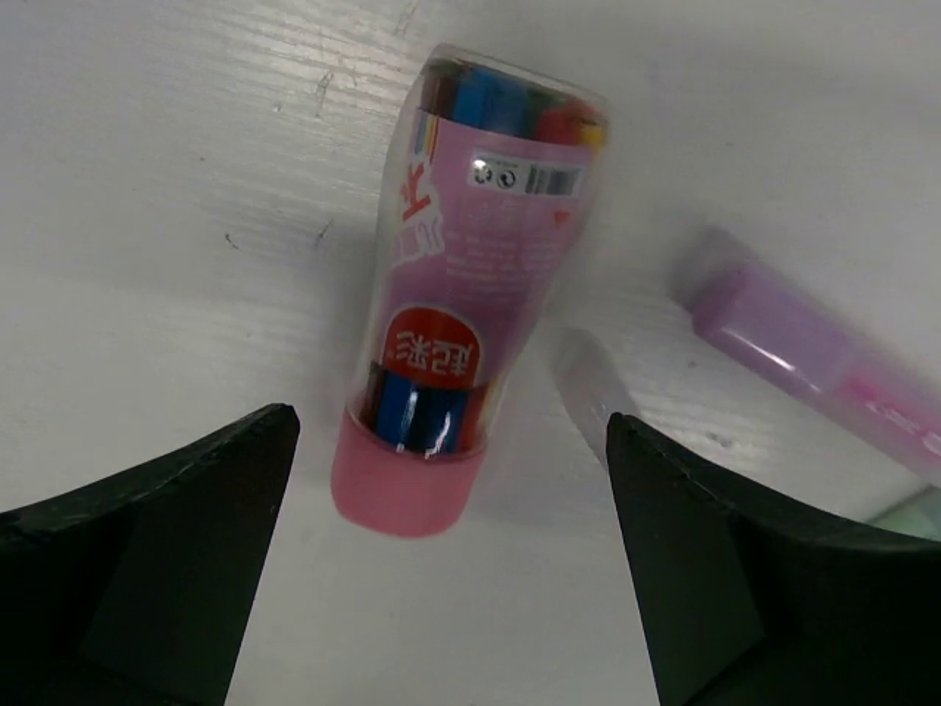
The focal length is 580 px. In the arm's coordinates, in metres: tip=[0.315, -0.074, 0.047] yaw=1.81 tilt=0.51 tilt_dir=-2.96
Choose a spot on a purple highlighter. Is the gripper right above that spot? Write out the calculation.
Purple highlighter: pixel (743, 308)
Going straight down, the gripper lands at: (447, 423)
Gap right in the image ~ 0.084 m
Gap up in the image ~ 0.024 m
Image right, in the arm's axes = (cos(yaw), sin(yaw)) = (cos(1.81), sin(1.81)) = (-0.237, 0.972)
Image up, in the arm's axes = (-sin(yaw), cos(yaw)) = (-0.972, -0.237)
Move = gap right * image right + gap up * image up = 0.084 * (-0.237, 0.972) + 0.024 * (-0.972, -0.237) = (-0.043, 0.076) m
Target = tip + move = (0.315, -0.074) + (-0.043, 0.076) = (0.272, 0.002) m
Length of the move = sqrt((-0.043)**2 + 0.076**2) = 0.087 m
Lined up (within 0.02 m)? 0.087 >= 0.02, so no
